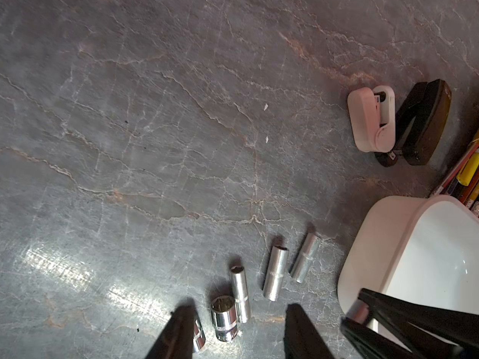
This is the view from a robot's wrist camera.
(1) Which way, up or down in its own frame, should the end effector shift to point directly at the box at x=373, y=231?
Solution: down
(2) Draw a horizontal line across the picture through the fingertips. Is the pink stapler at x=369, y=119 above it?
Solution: yes
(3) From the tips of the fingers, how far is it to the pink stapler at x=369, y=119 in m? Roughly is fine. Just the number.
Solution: 0.24
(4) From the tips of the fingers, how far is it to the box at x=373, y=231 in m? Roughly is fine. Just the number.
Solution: 0.23
